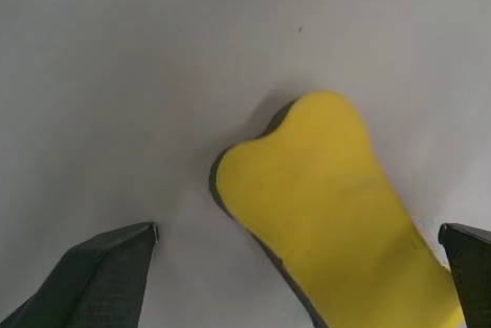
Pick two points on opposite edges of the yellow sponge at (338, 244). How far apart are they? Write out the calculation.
True size: about 3.4 cm
Edge pixels: (290, 282), (398, 198)
Apparent size = sqrt((398 - 290)^2 + (282 - 198)^2) = 137 px
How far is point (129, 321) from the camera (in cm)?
8.3
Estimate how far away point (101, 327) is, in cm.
6.9
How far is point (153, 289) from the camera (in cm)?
10.3
